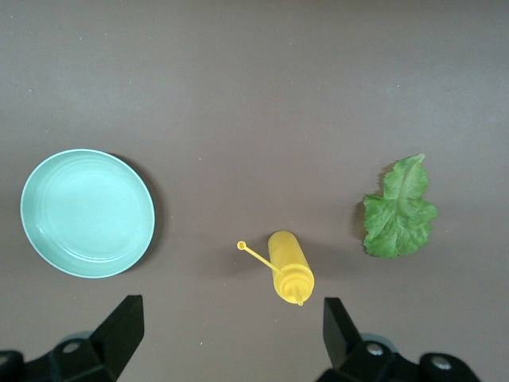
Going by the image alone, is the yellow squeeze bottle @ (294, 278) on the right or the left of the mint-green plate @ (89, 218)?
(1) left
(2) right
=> (2)
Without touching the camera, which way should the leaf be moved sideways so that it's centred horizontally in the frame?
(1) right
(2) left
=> (2)
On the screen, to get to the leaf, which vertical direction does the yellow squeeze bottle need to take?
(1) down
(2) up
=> (2)
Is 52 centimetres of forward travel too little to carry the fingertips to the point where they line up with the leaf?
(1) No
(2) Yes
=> (1)
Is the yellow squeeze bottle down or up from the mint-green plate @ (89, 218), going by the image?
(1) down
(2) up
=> (1)
